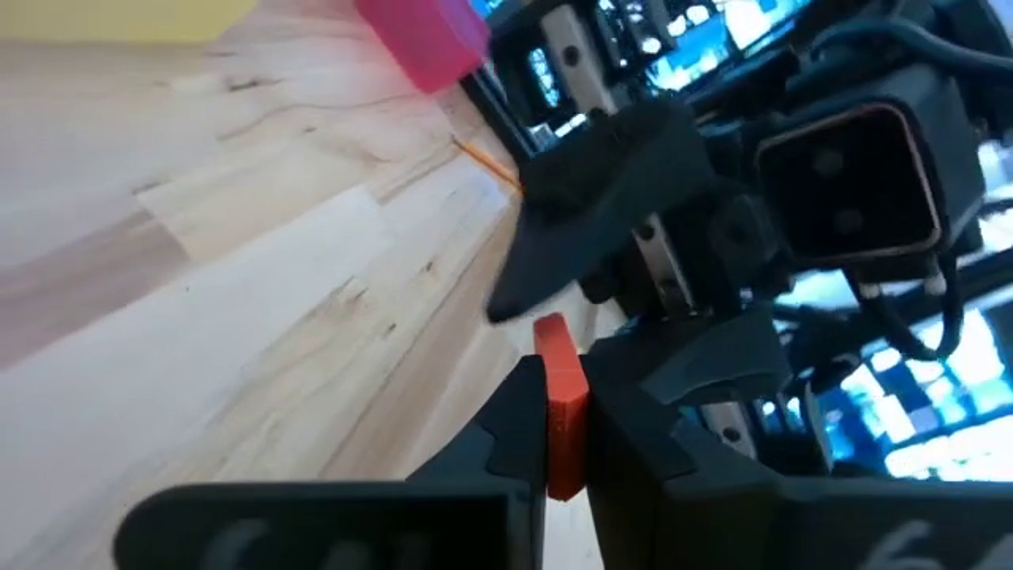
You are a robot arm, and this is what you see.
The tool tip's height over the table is 142mm.
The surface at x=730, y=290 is 175mm above the table.
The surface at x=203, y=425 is 0mm above the table.
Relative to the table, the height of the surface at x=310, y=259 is 0mm.
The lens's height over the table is 189mm.
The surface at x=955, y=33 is 277mm above the table.
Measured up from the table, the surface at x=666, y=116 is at 187mm.
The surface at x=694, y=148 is 188mm above the table.
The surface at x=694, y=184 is 184mm above the table.
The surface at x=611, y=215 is 164mm above the table.
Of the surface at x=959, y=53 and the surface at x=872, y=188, the surface at x=959, y=53 is higher.
